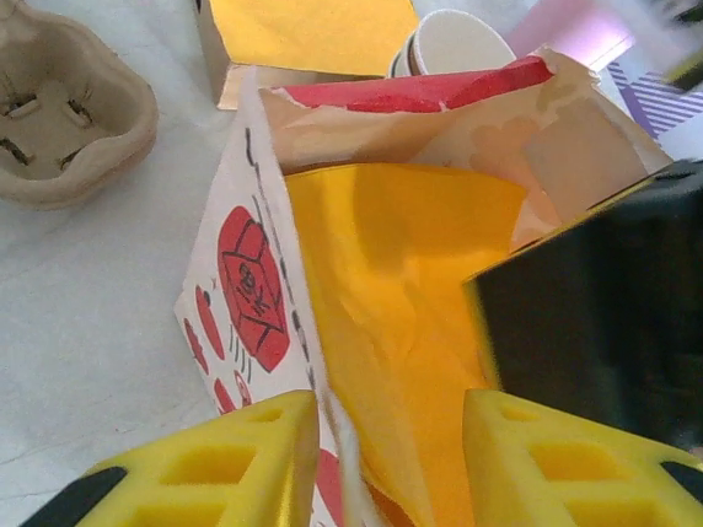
my fingertips and the cardboard cup carrier located at (x=62, y=108): how far apart? Use a full sentence.
The Euclidean distance from the gripper fingertips to the cardboard cup carrier located at (x=62, y=108) is 0.320 meters.

